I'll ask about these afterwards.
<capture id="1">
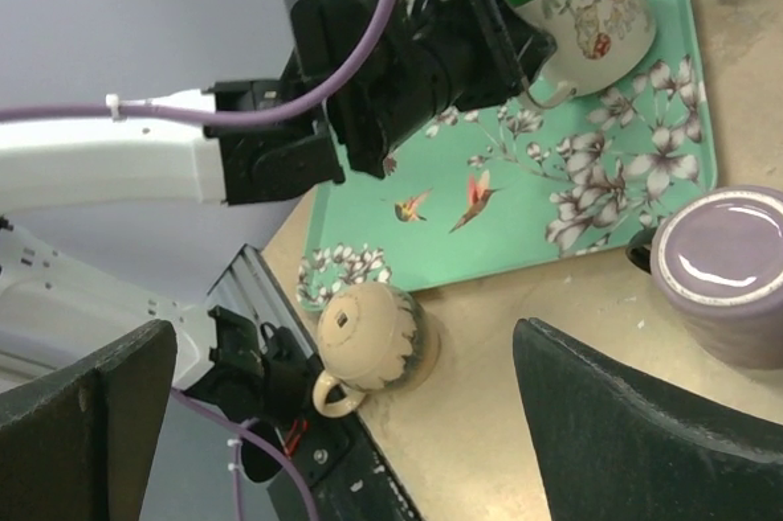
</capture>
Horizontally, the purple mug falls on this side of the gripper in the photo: right
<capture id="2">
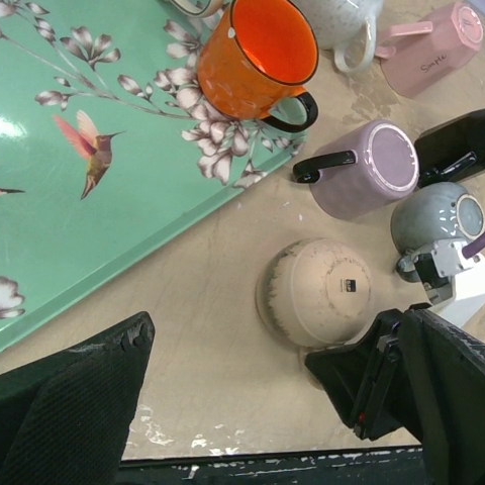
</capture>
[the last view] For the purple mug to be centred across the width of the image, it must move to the left.
